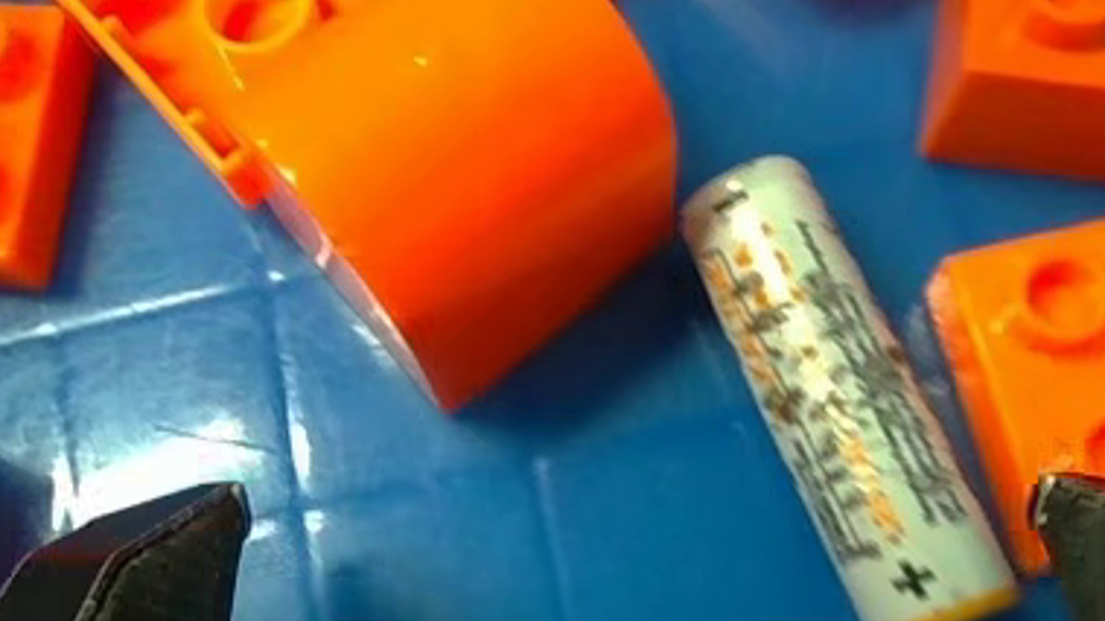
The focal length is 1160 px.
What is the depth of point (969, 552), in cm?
10.5
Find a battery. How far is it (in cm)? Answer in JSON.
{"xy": [902, 526], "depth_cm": 10.6}
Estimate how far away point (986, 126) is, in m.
0.118
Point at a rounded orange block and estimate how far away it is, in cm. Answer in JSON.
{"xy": [508, 188], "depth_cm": 10.2}
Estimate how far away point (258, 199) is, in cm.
13.0
